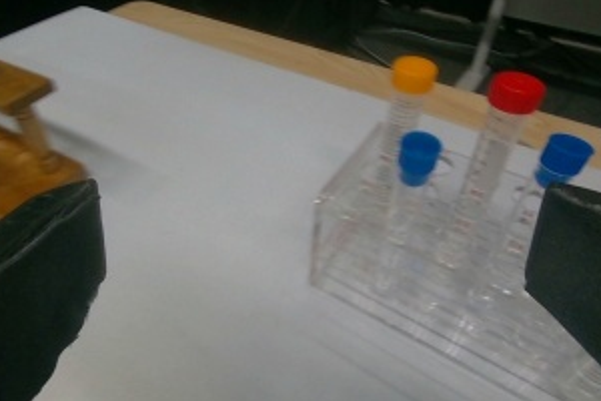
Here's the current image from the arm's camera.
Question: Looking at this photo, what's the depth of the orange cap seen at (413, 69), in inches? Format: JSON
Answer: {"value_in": 8.3}

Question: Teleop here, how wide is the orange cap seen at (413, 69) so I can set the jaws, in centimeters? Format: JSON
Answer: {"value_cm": 2.0}

